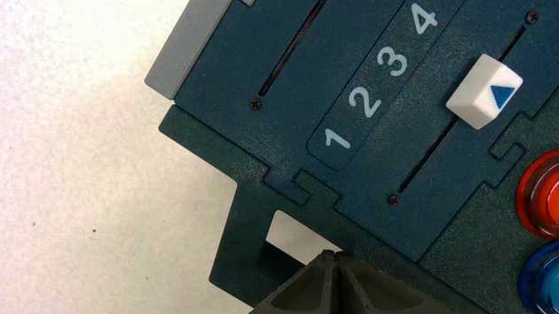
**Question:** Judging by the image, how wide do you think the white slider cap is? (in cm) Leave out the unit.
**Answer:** 1.4

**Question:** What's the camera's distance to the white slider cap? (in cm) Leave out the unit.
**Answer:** 10.3

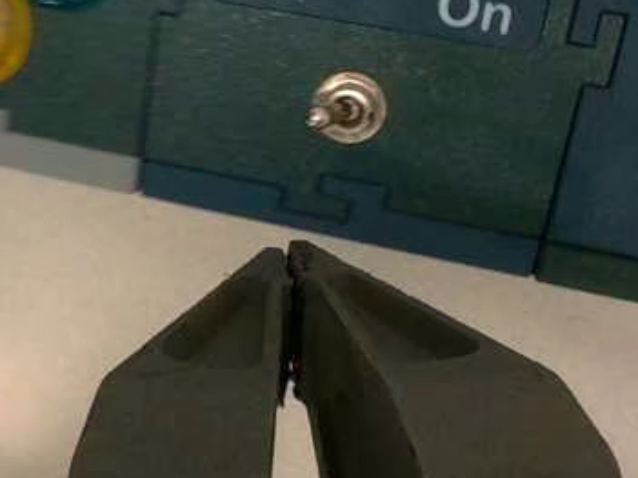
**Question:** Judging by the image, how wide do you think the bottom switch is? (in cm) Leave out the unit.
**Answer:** 1.8

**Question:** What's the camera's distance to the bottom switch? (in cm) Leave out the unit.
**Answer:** 18.1

